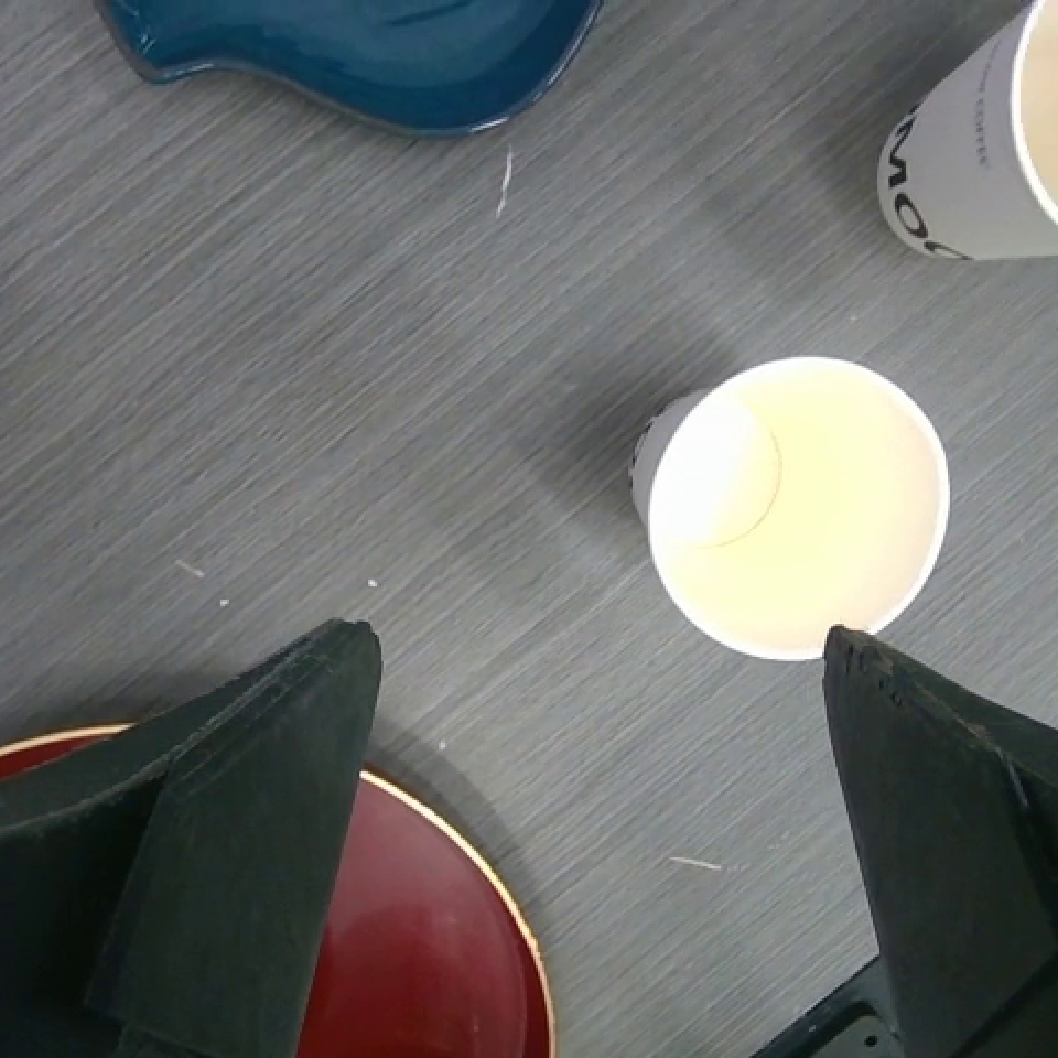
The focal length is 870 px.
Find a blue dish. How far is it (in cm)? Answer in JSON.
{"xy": [426, 67], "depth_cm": 29.2}
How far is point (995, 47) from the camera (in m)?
0.24
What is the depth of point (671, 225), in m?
0.33
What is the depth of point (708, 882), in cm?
38.6
